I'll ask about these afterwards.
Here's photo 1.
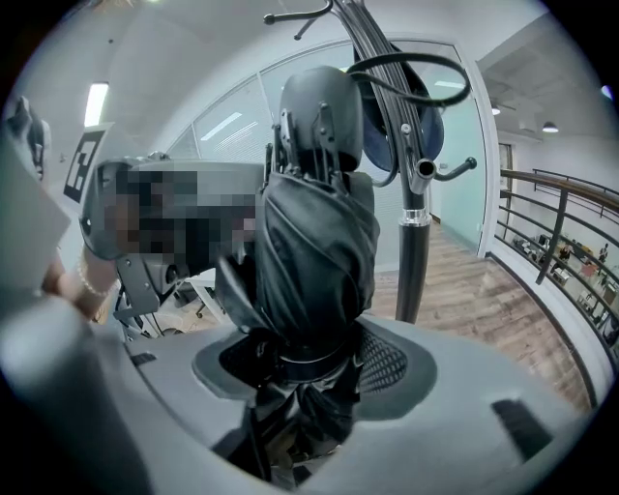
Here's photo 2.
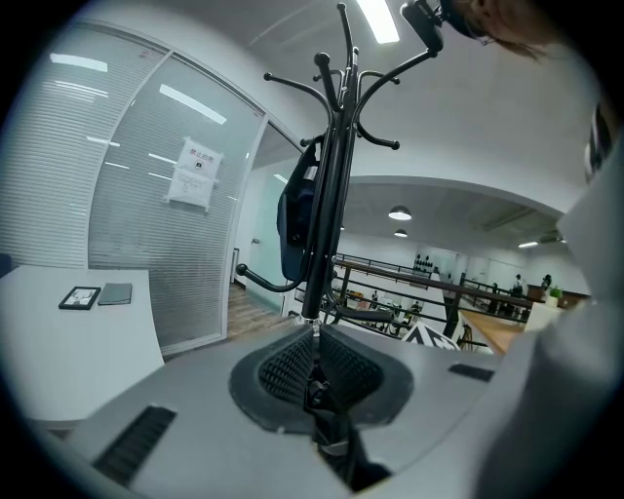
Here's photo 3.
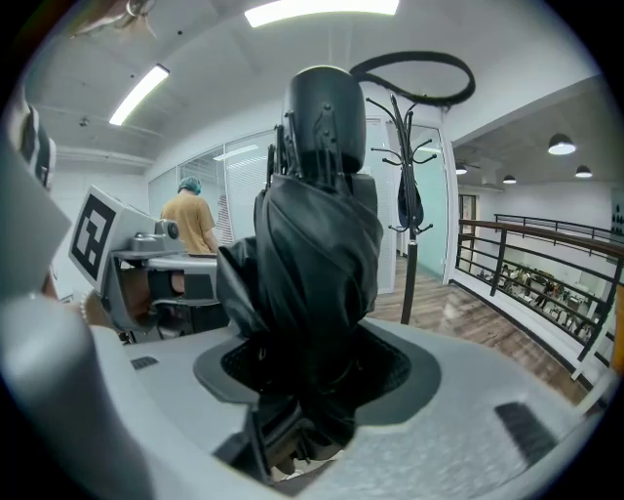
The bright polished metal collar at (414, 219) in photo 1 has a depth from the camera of 19 cm.
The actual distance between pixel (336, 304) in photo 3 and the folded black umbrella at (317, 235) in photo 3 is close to 4 cm.
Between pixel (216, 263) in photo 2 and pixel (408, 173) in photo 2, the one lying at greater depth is pixel (408, 173) in photo 2.
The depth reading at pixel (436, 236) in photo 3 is 195 cm.
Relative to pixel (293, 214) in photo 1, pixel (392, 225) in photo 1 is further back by 122 cm.
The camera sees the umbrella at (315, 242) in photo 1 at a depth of 7 cm.
